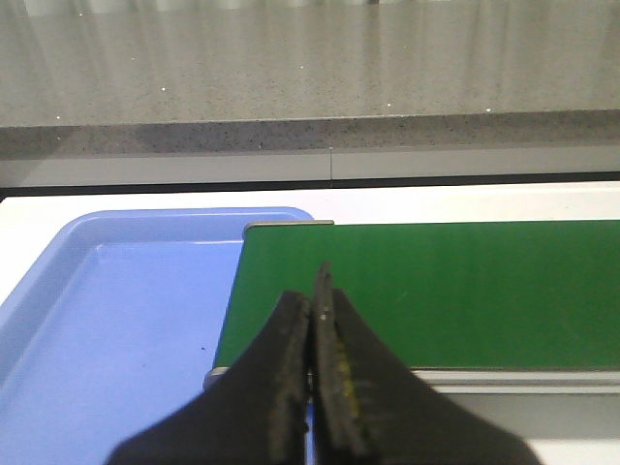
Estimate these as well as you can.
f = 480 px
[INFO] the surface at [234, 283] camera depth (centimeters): 36
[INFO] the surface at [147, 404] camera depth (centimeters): 35
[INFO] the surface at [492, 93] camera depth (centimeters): 57
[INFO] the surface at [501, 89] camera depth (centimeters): 58
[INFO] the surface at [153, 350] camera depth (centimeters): 39
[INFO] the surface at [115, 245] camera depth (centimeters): 51
